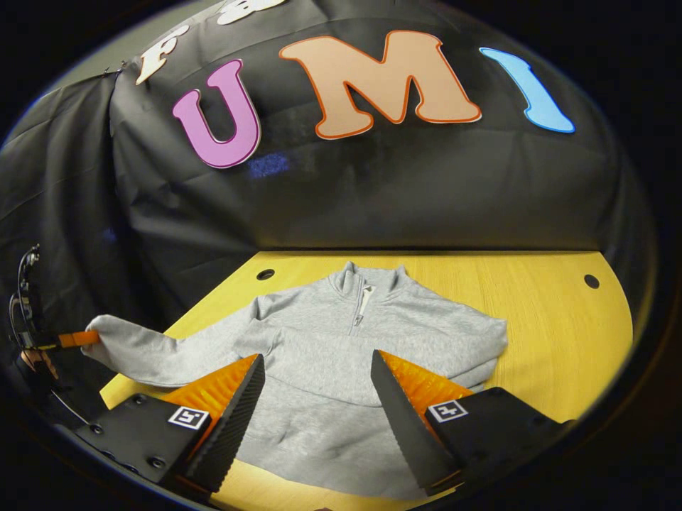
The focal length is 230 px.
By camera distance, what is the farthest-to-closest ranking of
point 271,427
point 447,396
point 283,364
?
1. point 283,364
2. point 271,427
3. point 447,396

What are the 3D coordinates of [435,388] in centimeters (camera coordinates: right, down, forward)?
(5.0, 7.5, 9.0)

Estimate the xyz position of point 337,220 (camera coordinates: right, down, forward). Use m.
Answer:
(-0.009, -0.100, 0.571)

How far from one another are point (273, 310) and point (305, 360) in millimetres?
188

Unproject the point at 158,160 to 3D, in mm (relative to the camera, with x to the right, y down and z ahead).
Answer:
(-527, -331, 459)

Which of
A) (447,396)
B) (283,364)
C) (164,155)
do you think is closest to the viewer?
(447,396)

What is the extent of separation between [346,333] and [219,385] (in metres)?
0.305

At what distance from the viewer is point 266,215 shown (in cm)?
60.9

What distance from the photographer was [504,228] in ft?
1.450

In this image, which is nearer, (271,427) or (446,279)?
(271,427)

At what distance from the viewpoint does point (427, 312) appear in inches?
14.03

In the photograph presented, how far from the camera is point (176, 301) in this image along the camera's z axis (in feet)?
2.460

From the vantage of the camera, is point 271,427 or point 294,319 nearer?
point 271,427

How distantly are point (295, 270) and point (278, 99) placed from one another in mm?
503

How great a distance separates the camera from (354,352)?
30.2 cm

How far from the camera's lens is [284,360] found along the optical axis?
0.320 metres

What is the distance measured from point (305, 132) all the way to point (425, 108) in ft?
0.896

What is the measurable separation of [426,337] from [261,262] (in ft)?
1.865

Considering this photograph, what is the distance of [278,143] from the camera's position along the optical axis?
1.534 ft

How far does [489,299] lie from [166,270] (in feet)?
3.266

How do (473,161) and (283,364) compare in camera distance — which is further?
(473,161)

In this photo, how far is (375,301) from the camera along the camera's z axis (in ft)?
1.389

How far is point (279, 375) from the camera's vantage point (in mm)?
293
